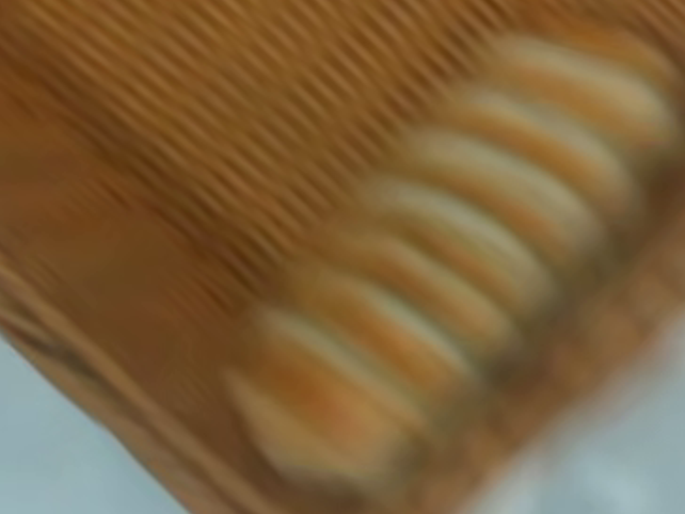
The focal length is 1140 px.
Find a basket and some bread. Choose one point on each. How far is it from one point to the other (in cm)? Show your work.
Basket: pixel (113, 80), depth ≈ 37.4 cm
Bread: pixel (507, 202), depth ≈ 26.6 cm
Gap across the image ≈ 11.8 cm
Depth gap = 37.4 − 26.6 = 10.8 cm
Straight-line distance = √(gap across the image² + depth gap²) = √(11.8² + 10.8²) = 16.0 cm
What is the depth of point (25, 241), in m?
0.300
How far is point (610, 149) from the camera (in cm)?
27.1
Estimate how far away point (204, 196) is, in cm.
36.3
